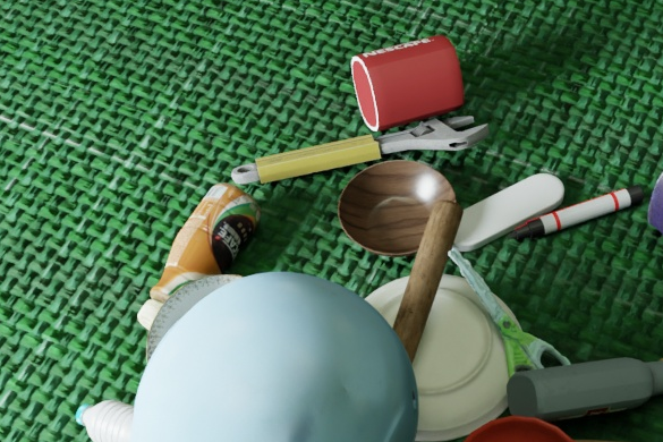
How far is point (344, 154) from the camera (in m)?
1.09
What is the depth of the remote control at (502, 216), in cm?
106.2
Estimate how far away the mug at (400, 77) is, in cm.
111.9
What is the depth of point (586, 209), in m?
1.04
